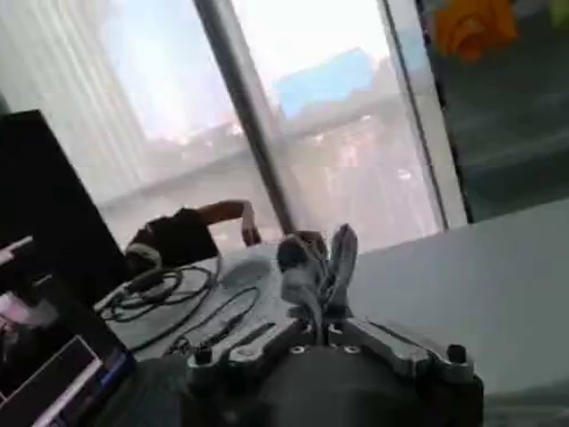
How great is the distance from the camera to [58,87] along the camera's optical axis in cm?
196.9

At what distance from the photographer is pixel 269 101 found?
1.742 m

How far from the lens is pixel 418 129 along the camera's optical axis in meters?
1.486

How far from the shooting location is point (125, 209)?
2112 mm

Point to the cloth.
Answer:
(316, 273)

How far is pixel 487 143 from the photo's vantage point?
1184mm

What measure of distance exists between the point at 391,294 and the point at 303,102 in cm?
134.8

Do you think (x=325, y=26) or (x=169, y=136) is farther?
(x=169, y=136)

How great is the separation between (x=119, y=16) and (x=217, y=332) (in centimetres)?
176.1

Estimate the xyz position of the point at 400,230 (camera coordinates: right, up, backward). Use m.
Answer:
(0.547, -0.080, -1.785)

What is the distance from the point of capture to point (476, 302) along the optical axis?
420 millimetres

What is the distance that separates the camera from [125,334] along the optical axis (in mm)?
686

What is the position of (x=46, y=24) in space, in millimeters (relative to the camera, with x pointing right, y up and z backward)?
(-1146, 908, -1874)

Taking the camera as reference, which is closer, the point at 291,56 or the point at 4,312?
the point at 4,312

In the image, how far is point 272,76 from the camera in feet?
5.584

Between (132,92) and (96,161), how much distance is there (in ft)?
1.446

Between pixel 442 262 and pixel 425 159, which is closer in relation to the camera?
pixel 442 262

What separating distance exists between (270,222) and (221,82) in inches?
27.67
